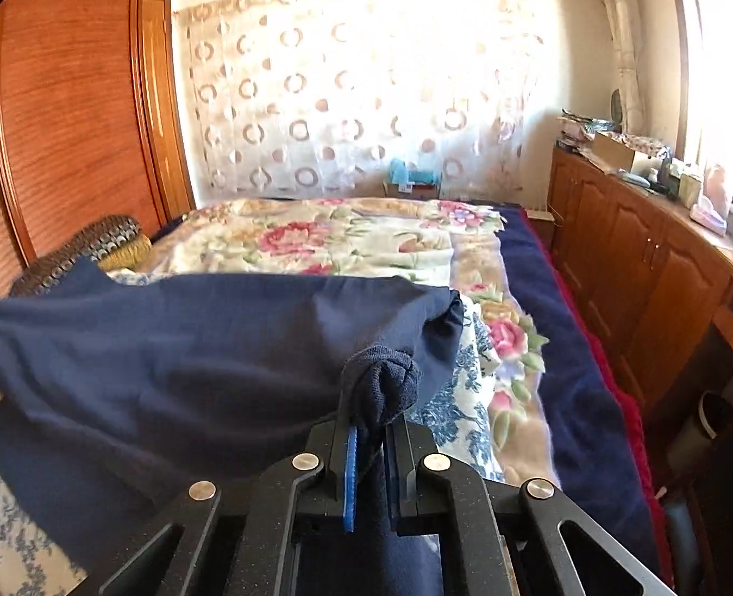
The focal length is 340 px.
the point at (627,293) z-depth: 105.4 centimetres.
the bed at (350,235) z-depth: 114.7 centimetres.
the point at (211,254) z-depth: 109.5 centimetres.
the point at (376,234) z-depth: 114.6 centimetres.
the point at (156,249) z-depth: 109.6 centimetres.
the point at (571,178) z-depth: 149.9 centimetres.
